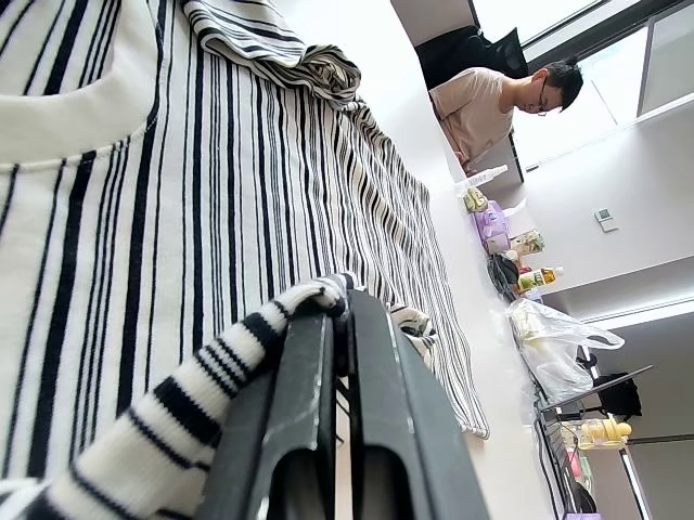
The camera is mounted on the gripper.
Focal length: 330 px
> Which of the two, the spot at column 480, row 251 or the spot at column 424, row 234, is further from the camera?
The spot at column 480, row 251
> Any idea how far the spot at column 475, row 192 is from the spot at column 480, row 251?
6.2 inches
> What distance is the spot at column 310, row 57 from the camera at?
8.9 inches
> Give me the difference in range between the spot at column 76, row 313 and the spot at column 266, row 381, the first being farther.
0.9 inches
